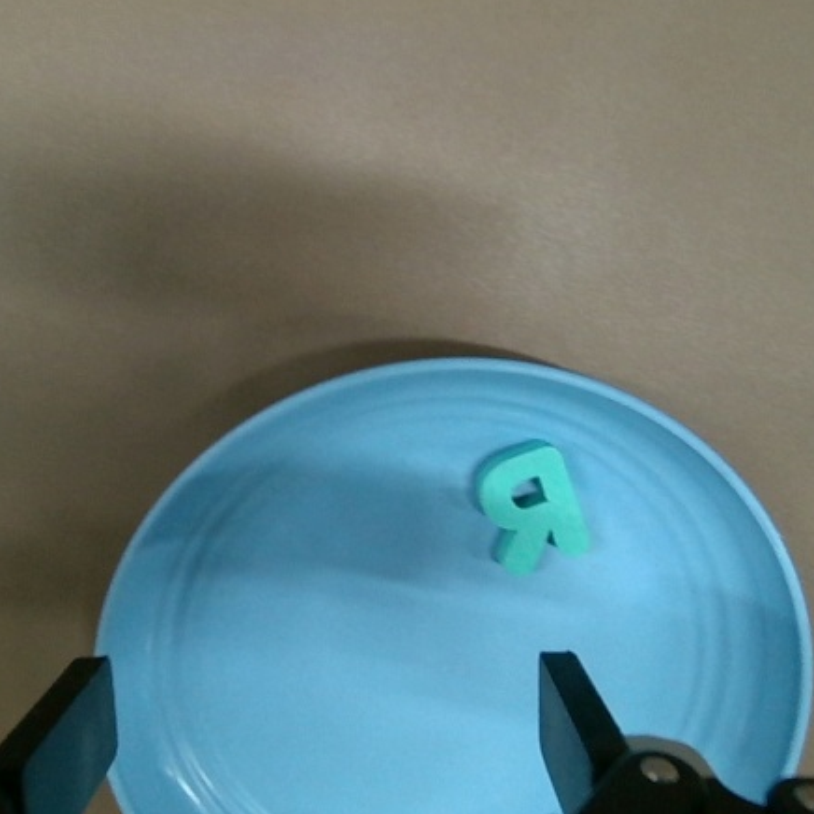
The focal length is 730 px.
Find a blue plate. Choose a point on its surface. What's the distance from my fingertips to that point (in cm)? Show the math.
Where the fingertips would meet: at (328, 663), depth ≈ 16.4 cm
Blue plate: at (320, 641), depth ≈ 21.5 cm
Forward = object depth - fingertip depth = 21.5 - 16.4 = 5.1 cm
Right of the fingertips ≈ -0.6 cm
Down from the fingertips ≈ 1.2 cm
Distance = √(forward² + right² + down²) = √(5.1² + (-0.6)² + 1.2²) = 5.3 cm
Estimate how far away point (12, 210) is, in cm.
19.4
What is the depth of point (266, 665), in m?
0.22
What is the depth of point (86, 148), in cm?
19.0
